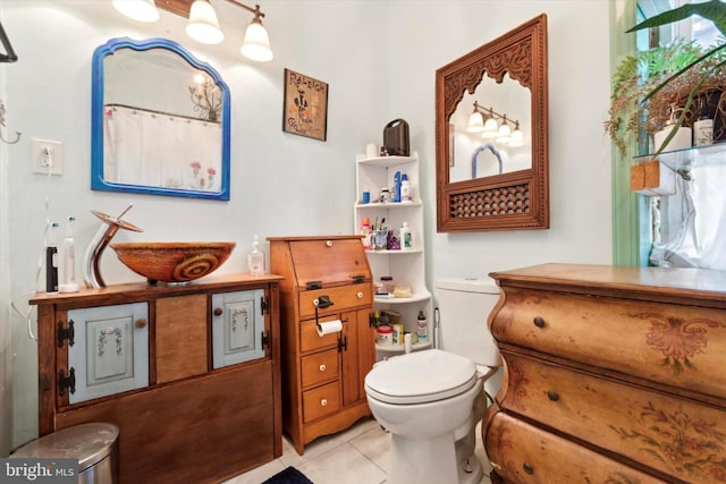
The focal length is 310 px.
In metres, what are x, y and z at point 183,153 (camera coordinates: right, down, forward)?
(-0.95, -0.47, 1.65)

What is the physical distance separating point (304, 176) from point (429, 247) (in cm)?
100

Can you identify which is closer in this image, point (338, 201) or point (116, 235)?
point (116, 235)

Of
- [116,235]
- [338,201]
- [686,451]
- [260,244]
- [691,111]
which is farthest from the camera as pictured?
[338,201]

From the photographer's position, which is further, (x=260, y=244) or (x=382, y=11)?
(x=382, y=11)

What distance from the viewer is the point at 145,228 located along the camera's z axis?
1.55m

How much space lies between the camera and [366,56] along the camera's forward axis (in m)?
2.40

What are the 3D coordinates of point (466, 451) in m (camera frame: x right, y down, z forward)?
(0.49, 0.99, 1.47)

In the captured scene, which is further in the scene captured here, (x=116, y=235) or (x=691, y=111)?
(x=116, y=235)

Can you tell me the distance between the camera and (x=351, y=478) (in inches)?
56.7

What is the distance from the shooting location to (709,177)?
1.25 metres

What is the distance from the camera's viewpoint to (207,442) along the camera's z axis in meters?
1.38

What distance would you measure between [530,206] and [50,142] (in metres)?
2.26

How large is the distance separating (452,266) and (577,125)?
3.39 feet

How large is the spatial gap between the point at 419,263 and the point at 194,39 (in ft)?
6.14

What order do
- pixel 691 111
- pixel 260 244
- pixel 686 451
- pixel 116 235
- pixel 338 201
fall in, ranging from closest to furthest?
pixel 686 451 < pixel 691 111 < pixel 116 235 < pixel 260 244 < pixel 338 201

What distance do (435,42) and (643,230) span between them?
1.73m

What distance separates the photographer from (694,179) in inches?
50.7

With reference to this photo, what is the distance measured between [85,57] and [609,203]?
250 cm

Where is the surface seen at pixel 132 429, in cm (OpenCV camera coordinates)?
(-90, 73, 122)

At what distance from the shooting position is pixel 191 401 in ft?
4.40

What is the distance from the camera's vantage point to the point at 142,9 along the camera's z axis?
1.39 m

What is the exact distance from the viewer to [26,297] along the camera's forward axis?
1.31m
